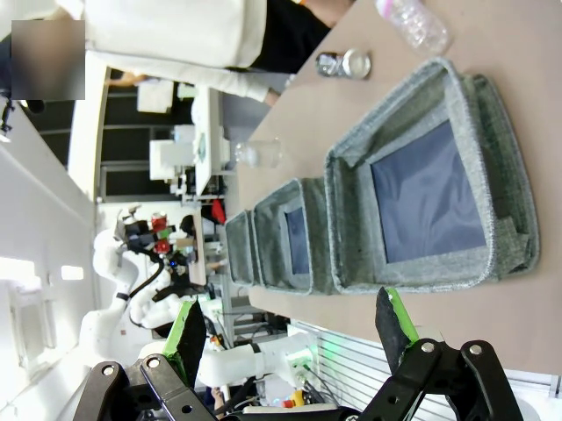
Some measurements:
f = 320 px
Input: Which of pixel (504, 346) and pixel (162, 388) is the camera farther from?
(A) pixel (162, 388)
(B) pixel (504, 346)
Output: (B)
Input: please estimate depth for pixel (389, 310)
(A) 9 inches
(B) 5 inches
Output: (B)
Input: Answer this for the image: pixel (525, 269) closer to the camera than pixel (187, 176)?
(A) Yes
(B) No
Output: (A)
